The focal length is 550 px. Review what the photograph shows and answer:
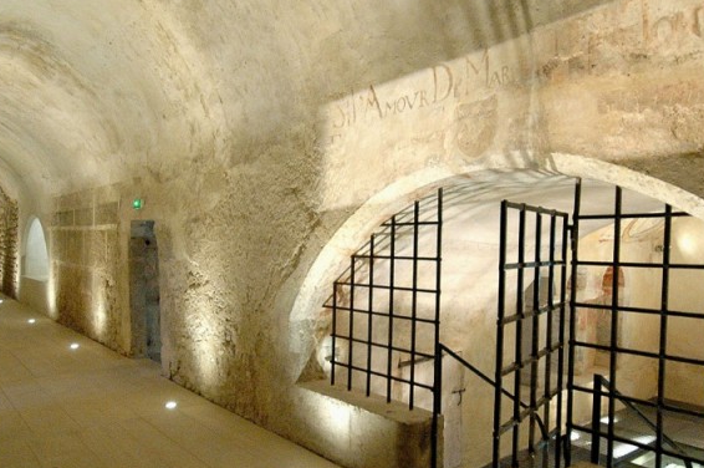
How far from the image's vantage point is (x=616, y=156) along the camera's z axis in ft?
8.57

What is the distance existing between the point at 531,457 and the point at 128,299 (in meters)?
7.23

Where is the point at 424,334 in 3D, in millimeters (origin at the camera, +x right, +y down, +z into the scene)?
(890, 1230, 6671)

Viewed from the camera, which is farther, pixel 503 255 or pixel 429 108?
pixel 429 108

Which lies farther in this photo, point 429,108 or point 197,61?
point 197,61

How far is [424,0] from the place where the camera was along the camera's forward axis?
342 centimetres

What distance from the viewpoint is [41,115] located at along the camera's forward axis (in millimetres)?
9172

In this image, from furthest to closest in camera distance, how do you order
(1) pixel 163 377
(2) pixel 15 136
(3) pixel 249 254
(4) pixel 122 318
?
(2) pixel 15 136
(4) pixel 122 318
(1) pixel 163 377
(3) pixel 249 254

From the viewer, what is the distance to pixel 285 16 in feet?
14.2

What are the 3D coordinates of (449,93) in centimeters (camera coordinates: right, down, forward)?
(60, -84, 341)

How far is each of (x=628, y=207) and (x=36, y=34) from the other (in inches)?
331

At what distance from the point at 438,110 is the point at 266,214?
2.14m

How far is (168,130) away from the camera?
21.8 ft

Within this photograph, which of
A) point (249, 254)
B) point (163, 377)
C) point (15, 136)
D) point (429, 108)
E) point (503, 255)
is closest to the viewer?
point (503, 255)

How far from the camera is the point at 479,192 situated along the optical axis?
177 inches

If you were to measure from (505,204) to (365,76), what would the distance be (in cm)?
207

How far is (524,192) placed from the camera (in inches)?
197

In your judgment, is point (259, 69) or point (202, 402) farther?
point (202, 402)

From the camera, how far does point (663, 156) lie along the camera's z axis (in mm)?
2451

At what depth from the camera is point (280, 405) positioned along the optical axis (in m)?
4.94

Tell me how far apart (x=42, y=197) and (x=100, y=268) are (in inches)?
155

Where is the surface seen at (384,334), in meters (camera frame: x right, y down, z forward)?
(0.39, 1.20, 6.49)

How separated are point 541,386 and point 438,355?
21.2 ft
